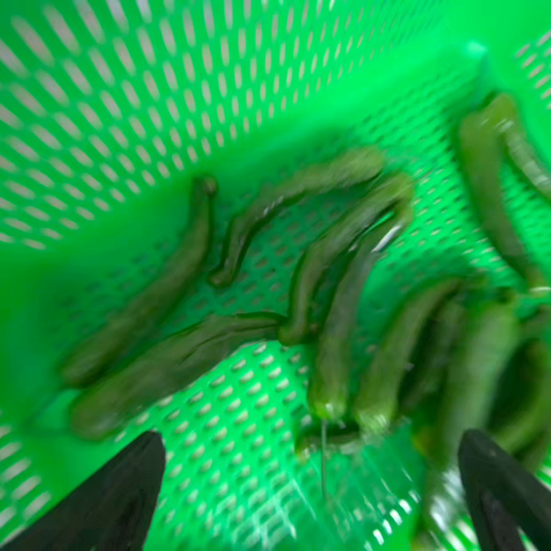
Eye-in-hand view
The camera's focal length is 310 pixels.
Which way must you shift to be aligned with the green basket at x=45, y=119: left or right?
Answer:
left
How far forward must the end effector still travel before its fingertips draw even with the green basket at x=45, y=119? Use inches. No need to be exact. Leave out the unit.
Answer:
2
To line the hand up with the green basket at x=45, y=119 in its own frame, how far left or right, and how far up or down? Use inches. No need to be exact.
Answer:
3 left, 3 up
